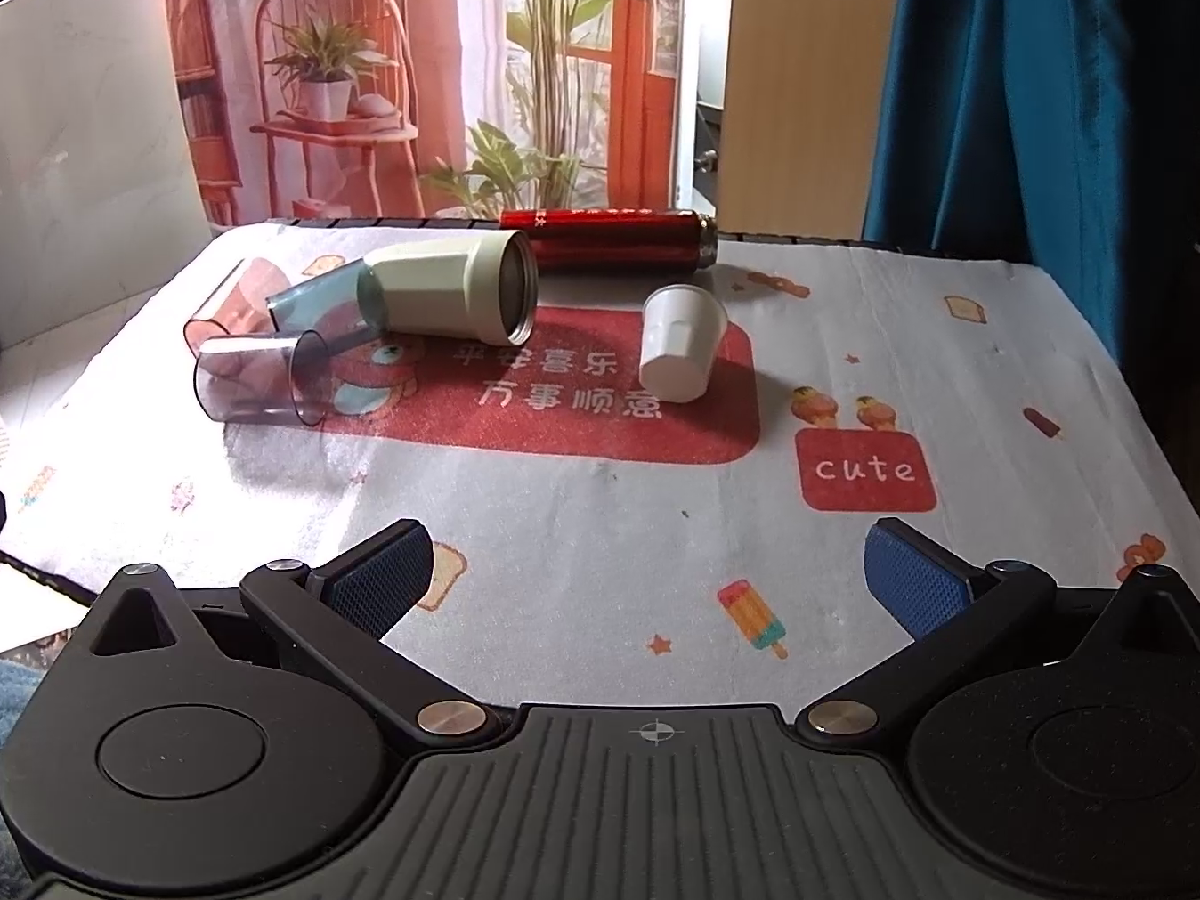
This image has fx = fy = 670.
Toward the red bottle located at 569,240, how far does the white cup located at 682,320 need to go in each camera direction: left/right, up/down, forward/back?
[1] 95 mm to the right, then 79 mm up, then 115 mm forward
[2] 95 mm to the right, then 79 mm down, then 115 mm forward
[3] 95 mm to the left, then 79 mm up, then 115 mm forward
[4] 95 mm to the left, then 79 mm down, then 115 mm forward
[3]
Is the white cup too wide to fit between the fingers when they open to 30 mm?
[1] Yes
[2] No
[1]
